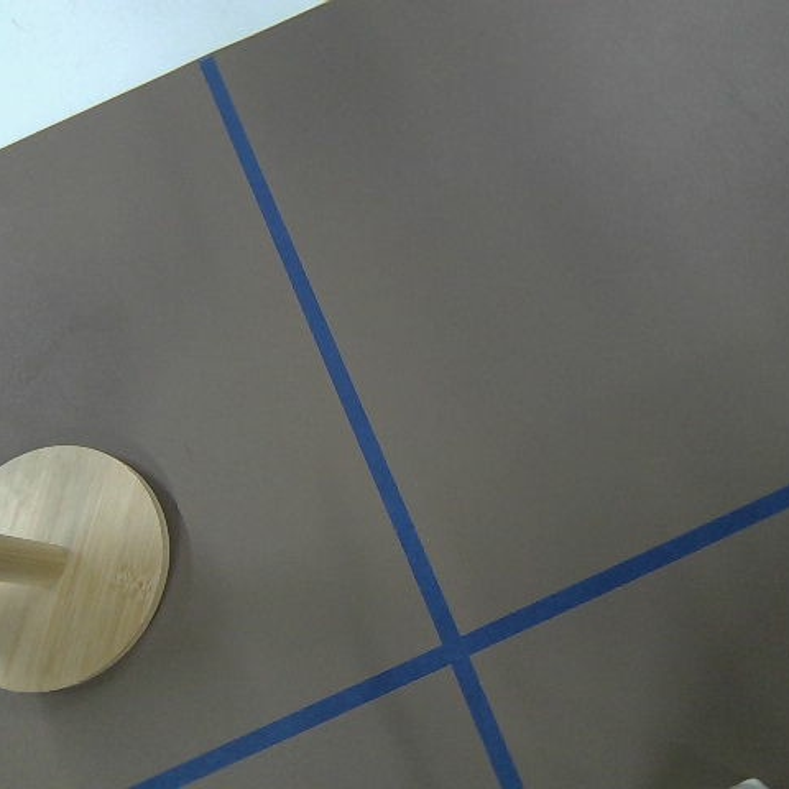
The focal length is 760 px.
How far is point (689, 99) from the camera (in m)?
0.455
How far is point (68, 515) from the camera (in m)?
0.411
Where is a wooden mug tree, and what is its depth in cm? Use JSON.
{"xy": [50, 562], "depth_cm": 39.0}
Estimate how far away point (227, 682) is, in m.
0.390
